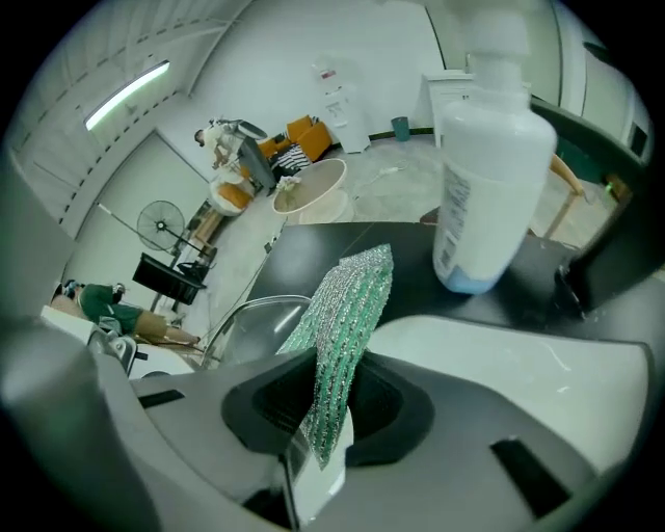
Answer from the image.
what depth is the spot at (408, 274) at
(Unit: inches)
5.5 in
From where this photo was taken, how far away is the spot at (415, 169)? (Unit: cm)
130.5 cm
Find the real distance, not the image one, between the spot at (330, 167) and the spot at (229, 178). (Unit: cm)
232.9 cm
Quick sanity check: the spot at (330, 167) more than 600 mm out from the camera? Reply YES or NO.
YES
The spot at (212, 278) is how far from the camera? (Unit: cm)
203.6 cm
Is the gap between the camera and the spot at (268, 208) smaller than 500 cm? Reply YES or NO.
YES
